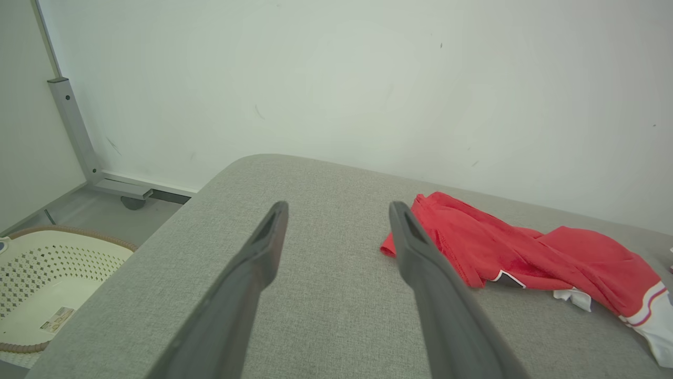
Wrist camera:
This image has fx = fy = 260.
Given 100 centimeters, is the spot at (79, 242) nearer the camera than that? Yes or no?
Yes
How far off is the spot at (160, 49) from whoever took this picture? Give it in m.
About 0.606 meters.
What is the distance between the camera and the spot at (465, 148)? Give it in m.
Estimated at 0.640 meters.
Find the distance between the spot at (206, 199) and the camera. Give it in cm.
Around 38.4 centimeters.
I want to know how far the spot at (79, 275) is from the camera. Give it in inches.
21.8 inches, roughly.
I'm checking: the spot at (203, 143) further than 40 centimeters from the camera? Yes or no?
Yes
